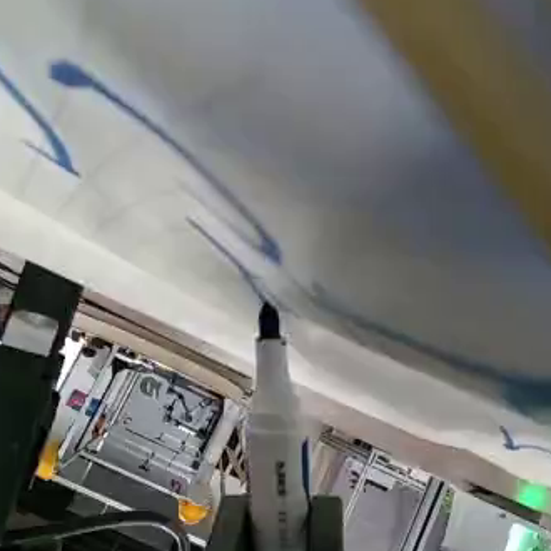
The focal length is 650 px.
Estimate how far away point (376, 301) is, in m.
0.090
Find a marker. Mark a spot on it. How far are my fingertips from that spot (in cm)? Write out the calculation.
Where the fingertips would meet: pixel (285, 521), depth ≈ 15.6 cm
Marker: pixel (276, 449), depth ≈ 13.6 cm
Forward = object depth - fingertip depth = 13.6 - 15.6 = -2.0 cm
Right of the fingertips ≈ -0.1 cm
Down from the fingertips ≈ -2.2 cm
Straight-line distance = √(forward² + right² + down²) = √((-2.0)² + (-0.1)² + (-2.2)²) = 3.0 cm
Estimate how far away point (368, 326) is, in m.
0.104
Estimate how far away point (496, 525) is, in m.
0.784
